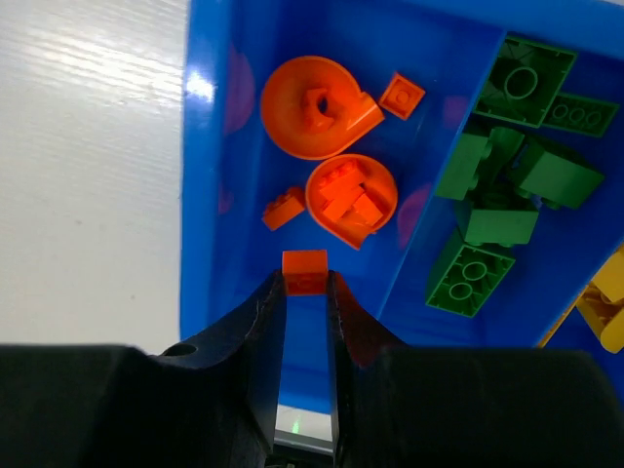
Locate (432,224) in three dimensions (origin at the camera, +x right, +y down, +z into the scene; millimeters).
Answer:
(66, -4, 223)

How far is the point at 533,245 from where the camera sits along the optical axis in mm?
205

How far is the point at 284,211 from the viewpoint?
0.693 feet

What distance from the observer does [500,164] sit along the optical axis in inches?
7.37

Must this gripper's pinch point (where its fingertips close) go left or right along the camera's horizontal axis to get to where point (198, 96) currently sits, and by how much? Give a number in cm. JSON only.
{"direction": "left", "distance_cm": 3.1}

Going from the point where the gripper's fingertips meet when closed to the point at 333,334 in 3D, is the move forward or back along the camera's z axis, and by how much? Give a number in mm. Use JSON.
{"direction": "back", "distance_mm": 61}

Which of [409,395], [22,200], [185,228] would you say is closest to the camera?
[409,395]

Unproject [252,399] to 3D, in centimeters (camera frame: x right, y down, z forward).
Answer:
(-1.3, 3.1, 7.1)

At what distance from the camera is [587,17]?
0.316 feet

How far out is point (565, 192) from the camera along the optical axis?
173mm

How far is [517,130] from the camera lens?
0.18 meters

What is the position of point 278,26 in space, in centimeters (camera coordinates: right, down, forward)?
(-1.9, -9.3, 17.2)

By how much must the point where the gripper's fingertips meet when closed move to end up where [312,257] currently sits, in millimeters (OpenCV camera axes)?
(3, -9, -12)

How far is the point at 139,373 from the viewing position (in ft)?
0.12

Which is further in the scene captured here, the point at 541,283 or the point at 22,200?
the point at 22,200

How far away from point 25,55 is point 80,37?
3.3 centimetres

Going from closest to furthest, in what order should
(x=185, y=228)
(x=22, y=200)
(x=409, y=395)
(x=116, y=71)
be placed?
(x=409, y=395) < (x=185, y=228) < (x=116, y=71) < (x=22, y=200)

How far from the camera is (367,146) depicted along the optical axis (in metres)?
0.20

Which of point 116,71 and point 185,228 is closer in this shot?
point 185,228

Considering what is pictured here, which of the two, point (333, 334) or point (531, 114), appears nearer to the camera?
point (333, 334)

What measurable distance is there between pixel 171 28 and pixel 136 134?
0.06m

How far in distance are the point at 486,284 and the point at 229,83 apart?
0.586ft

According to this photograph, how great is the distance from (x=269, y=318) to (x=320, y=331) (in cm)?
14.1

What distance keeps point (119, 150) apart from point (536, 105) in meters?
0.22

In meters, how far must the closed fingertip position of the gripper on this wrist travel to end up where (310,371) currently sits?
0.08

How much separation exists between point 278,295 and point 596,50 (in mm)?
111

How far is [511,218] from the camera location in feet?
0.60
